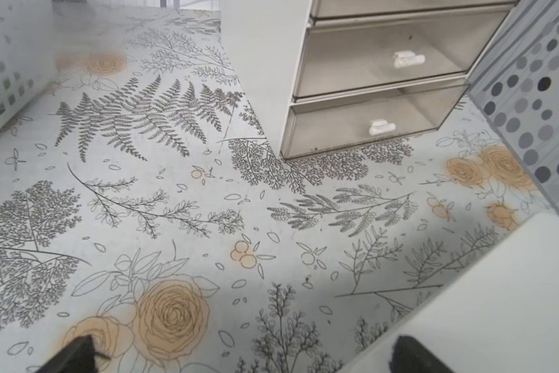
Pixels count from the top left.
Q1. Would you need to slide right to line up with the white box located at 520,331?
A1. Yes

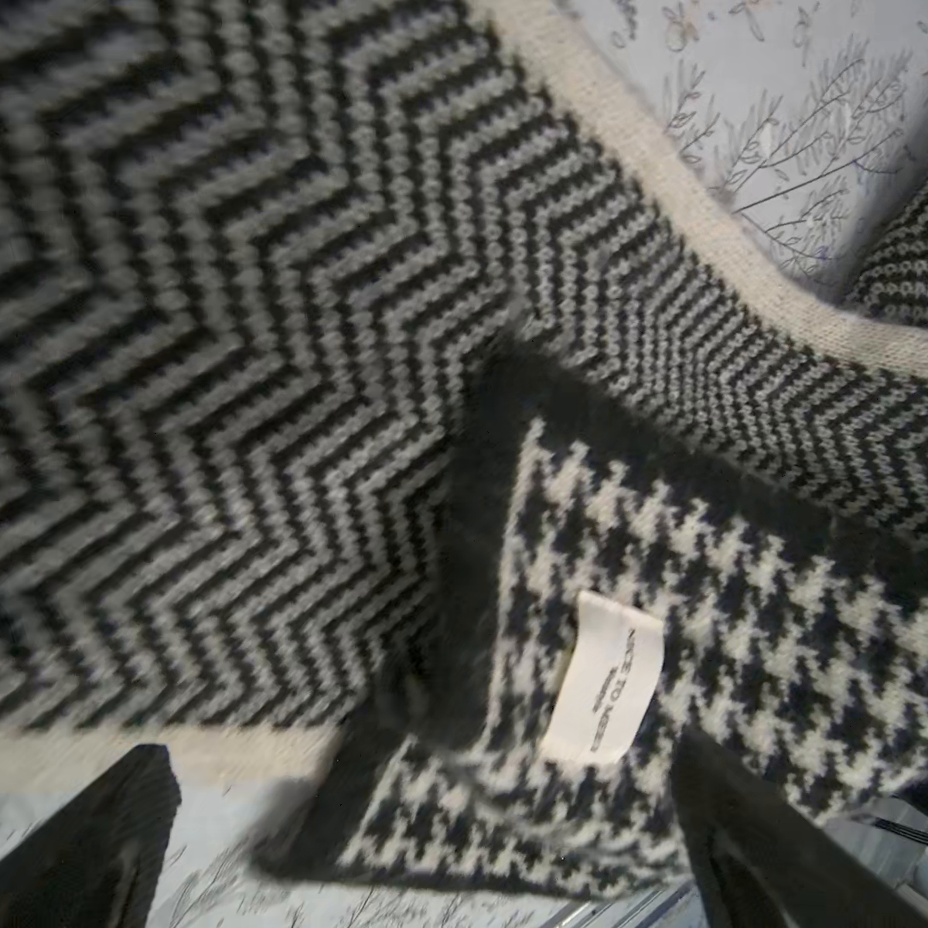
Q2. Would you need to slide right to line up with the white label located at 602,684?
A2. Yes

